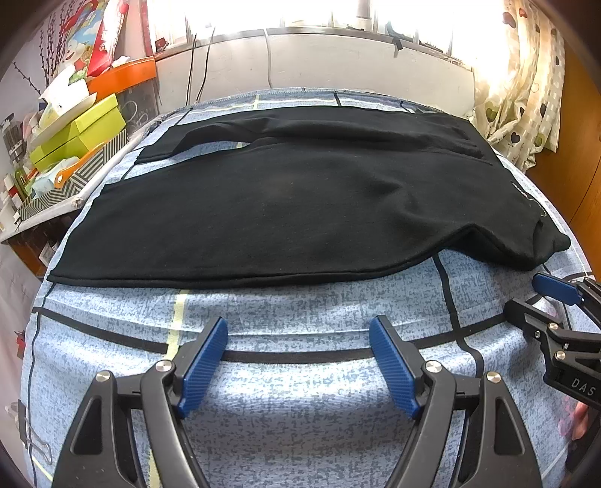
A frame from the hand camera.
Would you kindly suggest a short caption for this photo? Robot grippers facing a dark garment
How far off is the black pants at (301,203) from the blue checked sheet at (301,375)? Tell me briefly. It's about 12.3 centimetres.
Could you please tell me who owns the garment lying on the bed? I'm afraid the photo can't tell me who owns it.
Which one is closer up, the blue checked sheet at (301,375) or point (157,182)? Tell me briefly. That's the blue checked sheet at (301,375).
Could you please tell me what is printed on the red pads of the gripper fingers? The pads on the gripper fingers are actually blue rather than red, and I see no print on them.
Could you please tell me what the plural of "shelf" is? The plural of "shelf" is "shelves".
